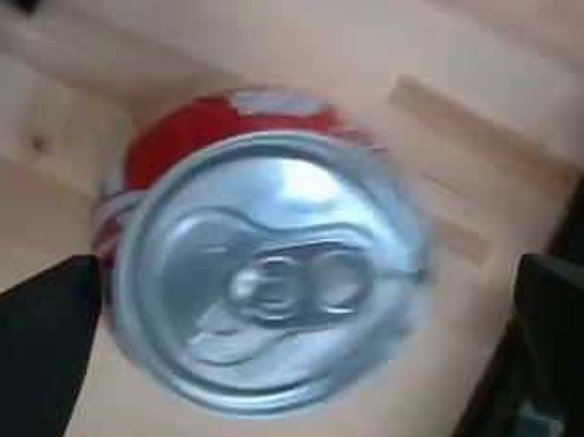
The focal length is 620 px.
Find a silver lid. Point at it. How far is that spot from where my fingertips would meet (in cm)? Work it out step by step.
Where the fingertips would meet: pixel (320, 289), depth: about 10.9 cm
Silver lid: pixel (270, 279), depth: about 10.4 cm
Forward = object depth - fingertip depth = 10.4 - 10.9 = -0.5 cm
Right of the fingertips: about -0.9 cm
Down from the fingertips: about -0.2 cm
Distance = sqrt(forward^2 + right^2 + down^2) = sqrt((-0.5)^2 + (-0.9)^2 + (-0.2)^2) = 1.0 cm
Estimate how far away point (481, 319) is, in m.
0.264
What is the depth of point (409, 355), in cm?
26.0
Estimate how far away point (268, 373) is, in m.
0.109
